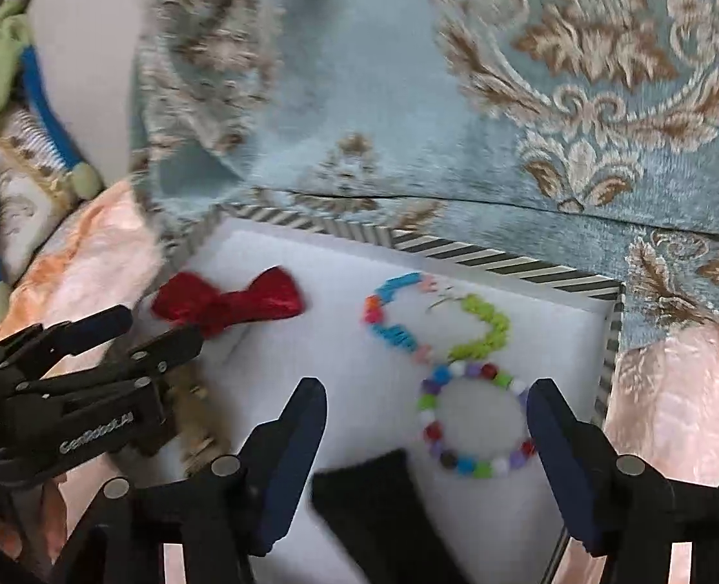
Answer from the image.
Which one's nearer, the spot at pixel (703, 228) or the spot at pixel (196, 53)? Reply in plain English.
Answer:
Of the spot at pixel (703, 228) and the spot at pixel (196, 53), the lower depth value goes to the spot at pixel (703, 228).
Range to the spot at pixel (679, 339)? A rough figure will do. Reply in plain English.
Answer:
The spot at pixel (679, 339) sits 7 in from the camera.
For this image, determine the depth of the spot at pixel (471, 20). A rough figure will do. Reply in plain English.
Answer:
The spot at pixel (471, 20) lies at roughly 8 in from the camera.
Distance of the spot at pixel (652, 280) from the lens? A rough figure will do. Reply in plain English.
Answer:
By my estimate, the spot at pixel (652, 280) is 8 in from the camera.
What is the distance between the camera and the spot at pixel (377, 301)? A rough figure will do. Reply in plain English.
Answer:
The spot at pixel (377, 301) appears at a camera distance of 10 in.
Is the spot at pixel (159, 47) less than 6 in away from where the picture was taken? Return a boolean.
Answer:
False
